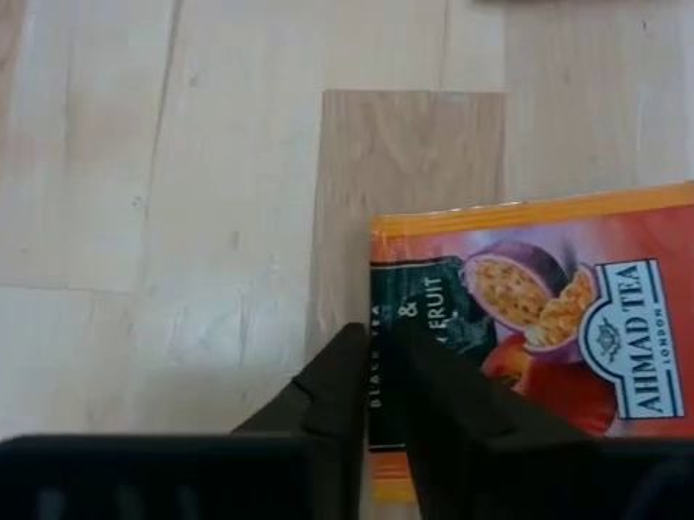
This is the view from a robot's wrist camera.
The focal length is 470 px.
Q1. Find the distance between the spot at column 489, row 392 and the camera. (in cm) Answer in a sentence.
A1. From the viewpoint of this photo, the spot at column 489, row 392 is 7.0 cm away.

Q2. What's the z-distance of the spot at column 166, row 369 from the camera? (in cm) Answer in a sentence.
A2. The z-distance from the camera to the spot at column 166, row 369 is 10.1 cm.

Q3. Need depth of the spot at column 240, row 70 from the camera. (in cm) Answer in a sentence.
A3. The spot at column 240, row 70 sits 10.8 cm from the camera.

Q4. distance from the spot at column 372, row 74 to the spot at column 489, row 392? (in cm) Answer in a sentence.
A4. The distance from the spot at column 372, row 74 to the spot at column 489, row 392 is 7.3 cm.

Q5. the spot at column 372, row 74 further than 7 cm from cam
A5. Yes

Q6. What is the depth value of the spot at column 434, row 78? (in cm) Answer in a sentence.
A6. The spot at column 434, row 78 has a depth from the camera of 10.5 cm.

